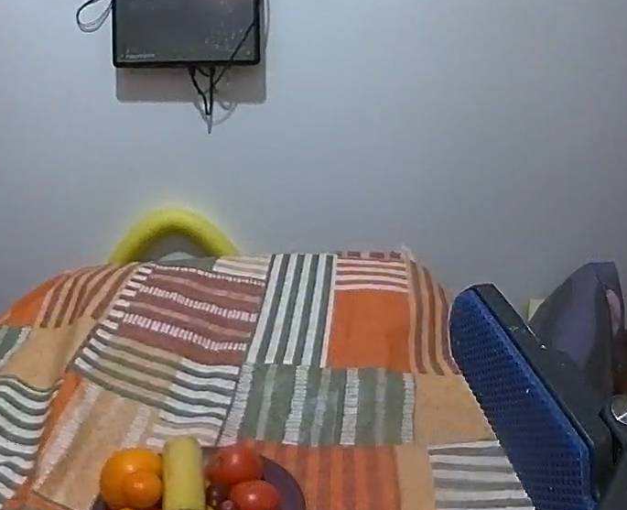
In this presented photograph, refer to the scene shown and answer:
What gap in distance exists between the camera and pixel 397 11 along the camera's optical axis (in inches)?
55.89

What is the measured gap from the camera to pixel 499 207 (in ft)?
5.331

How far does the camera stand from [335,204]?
1.591m

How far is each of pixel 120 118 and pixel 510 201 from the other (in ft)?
3.807

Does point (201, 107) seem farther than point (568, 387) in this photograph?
Yes

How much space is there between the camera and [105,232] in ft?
5.195

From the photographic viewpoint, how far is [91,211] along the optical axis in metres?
1.561

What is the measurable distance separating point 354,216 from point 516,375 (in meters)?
1.507

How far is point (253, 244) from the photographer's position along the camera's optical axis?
161.8cm

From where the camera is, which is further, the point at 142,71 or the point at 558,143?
the point at 558,143

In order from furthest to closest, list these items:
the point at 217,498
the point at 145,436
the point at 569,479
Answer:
the point at 145,436 > the point at 217,498 > the point at 569,479

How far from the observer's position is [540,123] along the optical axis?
154.8 centimetres

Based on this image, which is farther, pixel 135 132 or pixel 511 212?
pixel 511 212

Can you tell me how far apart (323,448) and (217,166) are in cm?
107.9

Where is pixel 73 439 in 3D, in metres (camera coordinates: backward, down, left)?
(-0.536, 0.204, 0.238)

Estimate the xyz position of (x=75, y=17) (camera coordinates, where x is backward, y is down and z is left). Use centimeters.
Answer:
(-136.9, -64.8, 65.5)

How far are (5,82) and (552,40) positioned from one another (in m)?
1.621

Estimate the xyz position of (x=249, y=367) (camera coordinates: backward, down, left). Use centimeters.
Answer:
(-72.9, 14.8, 7.9)

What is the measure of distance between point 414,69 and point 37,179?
3.718ft

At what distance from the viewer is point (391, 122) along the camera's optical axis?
152.1cm

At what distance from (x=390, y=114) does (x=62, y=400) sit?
46.75 inches

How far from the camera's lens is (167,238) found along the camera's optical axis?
5.127ft

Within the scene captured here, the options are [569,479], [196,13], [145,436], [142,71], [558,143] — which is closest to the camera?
[569,479]
